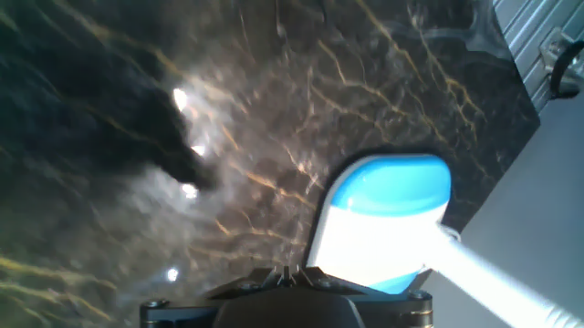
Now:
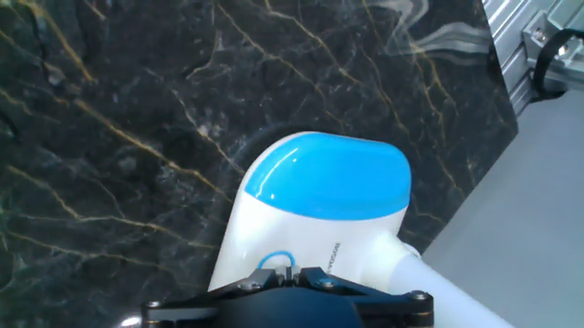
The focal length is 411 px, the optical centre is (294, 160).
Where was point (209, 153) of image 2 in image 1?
[304, 181]
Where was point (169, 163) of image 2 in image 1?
[280, 192]
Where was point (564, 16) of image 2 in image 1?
[577, 27]
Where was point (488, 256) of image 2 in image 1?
[518, 226]
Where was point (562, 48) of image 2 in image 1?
[575, 58]
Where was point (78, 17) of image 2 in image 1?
[232, 115]
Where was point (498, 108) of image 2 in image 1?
[521, 109]
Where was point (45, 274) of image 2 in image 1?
[209, 271]
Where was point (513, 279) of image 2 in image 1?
[540, 245]
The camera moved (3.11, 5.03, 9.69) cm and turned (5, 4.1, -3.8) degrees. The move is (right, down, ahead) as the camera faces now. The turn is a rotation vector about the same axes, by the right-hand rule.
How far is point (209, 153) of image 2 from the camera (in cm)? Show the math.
In image 1: (304, 181)
Lens distortion: small
Corrected for the turn = (304, 181) rotated by (-5, -4.1, 3.8) degrees = (272, 217)
Shift in y = 217 - 153 = 64 px
Pixels from centre = 217 - 160 = 57 px
Depth = (focal length · move down - pixels from centre · move ahead) / shift = (411 · 5.03 - 57 · 9.69) / 64 = (2067.33 - 552.33) / 64 = 1515 / 64 = 23.7 cm
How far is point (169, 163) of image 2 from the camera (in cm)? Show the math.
In image 1: (280, 192)
Lens distortion: small
Corrected for the turn = (280, 192) rotated by (-5, -4.1, 3.8) degrees = (247, 227)
Shift in x = 247 - 169 = 78 px
Pixels from centre = 247 - 294 = -47 px
Depth = (focal length · move right - pixels from centre · move ahead) / shift = (411 · 3.11 - (-47) · 9.69) / 78 = (1278.21 - (-455.43)) / 78 = 1733.64 / 78 = 22.2 cm
